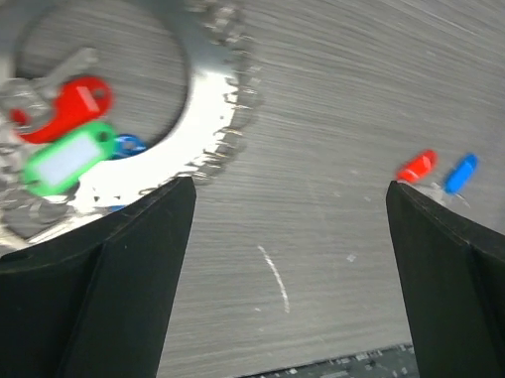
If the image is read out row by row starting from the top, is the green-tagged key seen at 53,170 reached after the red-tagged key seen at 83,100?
Yes
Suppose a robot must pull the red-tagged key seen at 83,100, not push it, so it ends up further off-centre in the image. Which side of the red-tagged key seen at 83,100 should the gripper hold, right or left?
Left
